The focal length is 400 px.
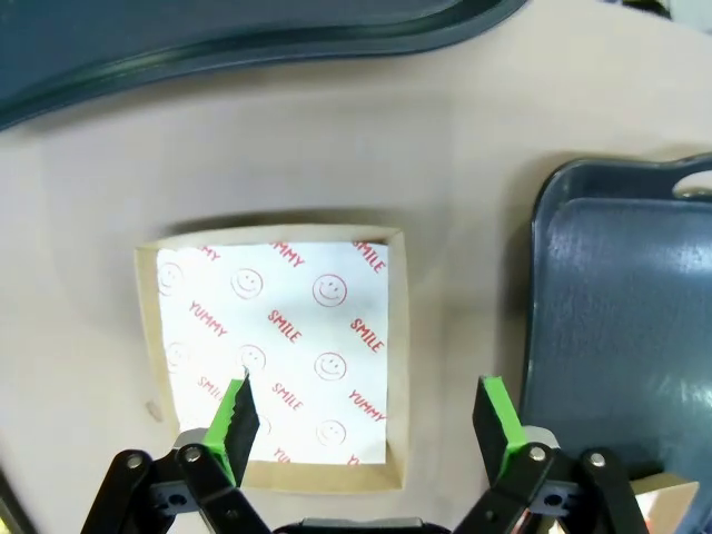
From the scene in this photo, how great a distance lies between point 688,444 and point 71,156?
48.5 centimetres

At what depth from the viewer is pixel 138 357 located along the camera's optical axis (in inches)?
8.96

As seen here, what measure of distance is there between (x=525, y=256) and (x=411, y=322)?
0.07 meters

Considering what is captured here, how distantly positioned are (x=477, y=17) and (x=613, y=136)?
9.8 cm

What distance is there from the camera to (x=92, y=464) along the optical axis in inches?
10.03

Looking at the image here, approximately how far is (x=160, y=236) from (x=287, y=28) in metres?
0.13

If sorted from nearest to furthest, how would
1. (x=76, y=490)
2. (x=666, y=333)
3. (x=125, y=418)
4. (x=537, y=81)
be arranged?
(x=537, y=81) < (x=666, y=333) < (x=125, y=418) < (x=76, y=490)

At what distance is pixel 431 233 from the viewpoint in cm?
20.1

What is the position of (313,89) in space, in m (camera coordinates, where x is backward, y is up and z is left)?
(-0.188, 0.094, 0.022)

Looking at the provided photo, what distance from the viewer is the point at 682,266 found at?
0.19 m

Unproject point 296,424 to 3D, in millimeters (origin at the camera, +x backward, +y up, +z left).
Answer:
(-227, -88, 36)

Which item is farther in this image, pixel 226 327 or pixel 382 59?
pixel 226 327

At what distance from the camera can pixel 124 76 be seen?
0.18 meters

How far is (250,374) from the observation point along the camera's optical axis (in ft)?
0.72

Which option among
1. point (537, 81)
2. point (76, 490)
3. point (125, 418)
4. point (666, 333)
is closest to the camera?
point (537, 81)

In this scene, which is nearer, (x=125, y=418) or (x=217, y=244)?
(x=217, y=244)

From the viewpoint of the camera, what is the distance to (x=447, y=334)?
21.2 cm

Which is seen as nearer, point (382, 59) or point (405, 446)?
point (382, 59)

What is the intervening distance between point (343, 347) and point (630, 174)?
177mm

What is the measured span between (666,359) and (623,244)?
91 millimetres

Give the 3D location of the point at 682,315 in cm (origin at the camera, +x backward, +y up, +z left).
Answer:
(-19.7, -2.5, -20.8)

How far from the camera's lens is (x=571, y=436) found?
218 millimetres

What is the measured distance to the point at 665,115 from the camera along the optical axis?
0.18 metres
